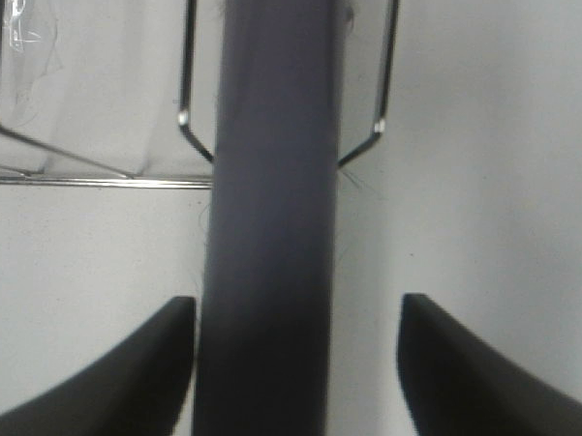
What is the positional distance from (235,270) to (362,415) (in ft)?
0.43

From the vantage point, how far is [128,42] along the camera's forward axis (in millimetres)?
197

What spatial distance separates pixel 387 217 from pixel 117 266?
114 mm

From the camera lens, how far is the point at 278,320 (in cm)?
10.6

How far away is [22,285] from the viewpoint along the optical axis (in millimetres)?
200

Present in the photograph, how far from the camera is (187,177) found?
201 mm

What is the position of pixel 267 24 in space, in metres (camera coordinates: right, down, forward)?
(-0.005, -0.045, 0.112)

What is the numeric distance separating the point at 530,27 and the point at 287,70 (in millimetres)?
144

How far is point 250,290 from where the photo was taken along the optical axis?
10.7 centimetres

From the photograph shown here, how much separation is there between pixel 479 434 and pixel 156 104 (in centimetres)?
16.8

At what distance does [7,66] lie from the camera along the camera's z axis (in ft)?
0.64

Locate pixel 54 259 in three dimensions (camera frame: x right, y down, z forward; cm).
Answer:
(-9.6, 1.7, 20.0)

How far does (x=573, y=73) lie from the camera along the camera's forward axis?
0.669ft

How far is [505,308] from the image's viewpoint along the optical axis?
0.21m

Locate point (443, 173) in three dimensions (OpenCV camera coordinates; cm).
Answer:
(6.4, -1.9, 20.4)

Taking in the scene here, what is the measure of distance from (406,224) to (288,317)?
0.366ft

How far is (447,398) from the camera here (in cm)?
9.3

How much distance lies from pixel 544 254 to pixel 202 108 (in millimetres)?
157
